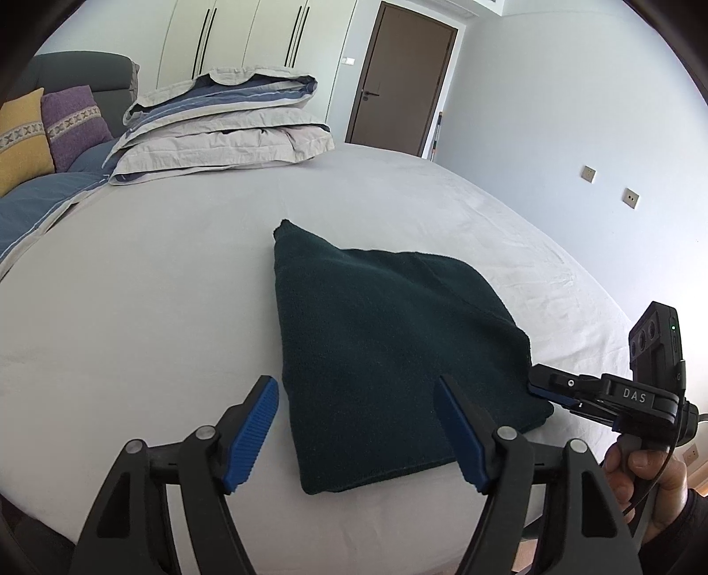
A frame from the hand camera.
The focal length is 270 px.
Q1. Is the spot at pixel (224, 329) less than 10 centimetres away from where the picture was taken? True or false?
A1. false

Q2. In the actual world, the spot at pixel (224, 329) is how far from the spot at pixel (177, 319)? Round it.
A2. approx. 5 centimetres

Q3. How far from the camera would you say the spot at pixel (317, 265) is? Round it.
A3. approx. 26 centimetres

Q4. distance from the spot at pixel (224, 224) to the spot at pixel (317, 265)? Round it.
A4. approx. 23 centimetres

Q5. Of the spot at pixel (502, 350) and the spot at pixel (275, 509), which has the smaller depth?
A5. the spot at pixel (275, 509)

Q6. please estimate depth for the spot at pixel (219, 93)
Round it.
A6. approx. 57 centimetres

Q7. How far is the spot at pixel (177, 319) from where the picture was taken? Round it.
A7. approx. 23 centimetres

